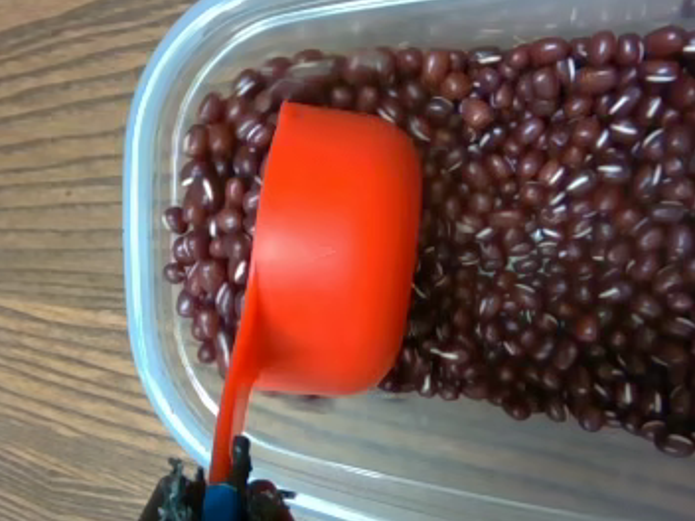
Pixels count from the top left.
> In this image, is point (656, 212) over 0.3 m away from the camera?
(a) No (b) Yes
a
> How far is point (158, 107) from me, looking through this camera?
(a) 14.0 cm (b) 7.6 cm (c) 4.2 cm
a
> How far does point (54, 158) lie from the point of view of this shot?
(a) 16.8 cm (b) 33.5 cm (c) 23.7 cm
c
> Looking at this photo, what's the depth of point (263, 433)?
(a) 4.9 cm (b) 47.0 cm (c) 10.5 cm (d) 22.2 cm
d
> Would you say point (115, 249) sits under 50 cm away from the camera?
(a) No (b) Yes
b
